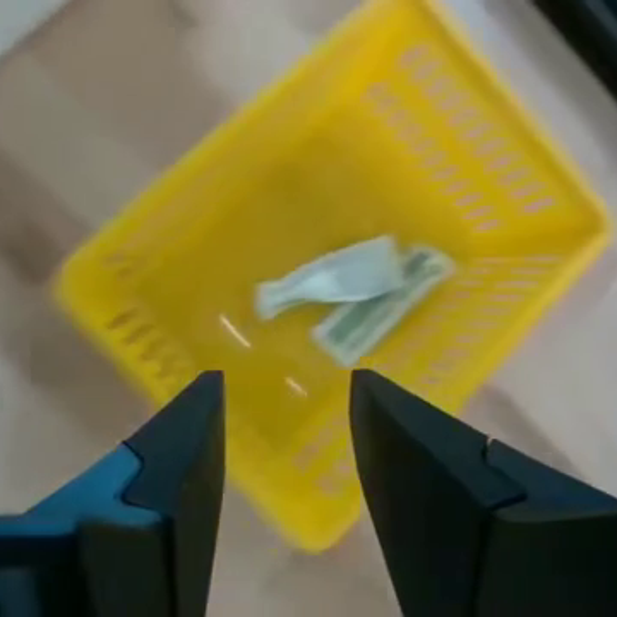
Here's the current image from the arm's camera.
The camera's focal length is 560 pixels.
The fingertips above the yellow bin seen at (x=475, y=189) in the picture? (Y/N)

N

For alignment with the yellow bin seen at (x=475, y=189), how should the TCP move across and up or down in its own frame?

Right 80 mm / up 21 mm

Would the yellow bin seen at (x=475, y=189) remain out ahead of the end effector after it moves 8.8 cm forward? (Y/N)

Y

